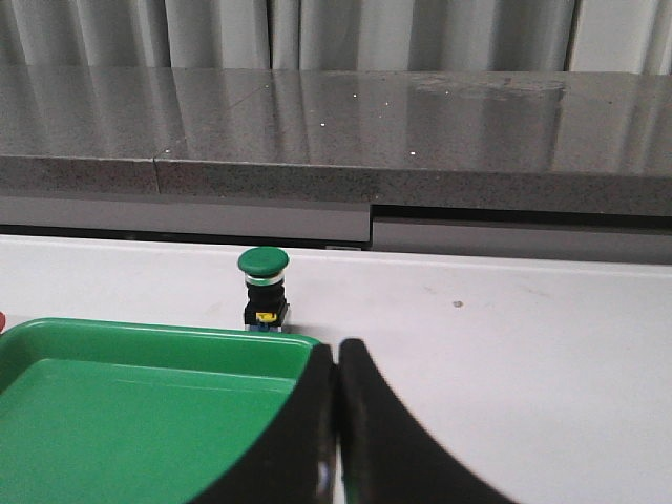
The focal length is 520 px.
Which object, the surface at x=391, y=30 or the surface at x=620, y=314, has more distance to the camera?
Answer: The surface at x=391, y=30
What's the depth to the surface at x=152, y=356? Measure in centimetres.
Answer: 39.1 cm
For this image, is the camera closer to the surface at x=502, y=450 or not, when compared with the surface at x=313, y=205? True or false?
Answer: True
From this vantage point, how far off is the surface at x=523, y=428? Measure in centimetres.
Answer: 33.9 cm
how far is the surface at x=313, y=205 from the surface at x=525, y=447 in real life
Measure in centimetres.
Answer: 31.2 cm
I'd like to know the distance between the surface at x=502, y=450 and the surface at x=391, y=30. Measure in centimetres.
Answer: 78.7 cm
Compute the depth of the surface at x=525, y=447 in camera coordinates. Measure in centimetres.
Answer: 32.5 cm
